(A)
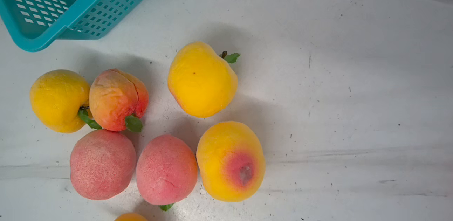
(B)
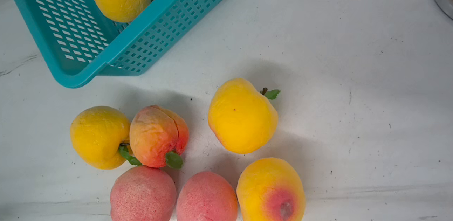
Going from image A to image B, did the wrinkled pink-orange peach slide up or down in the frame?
down
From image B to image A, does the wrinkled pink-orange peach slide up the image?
yes
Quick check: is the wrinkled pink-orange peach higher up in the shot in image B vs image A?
no
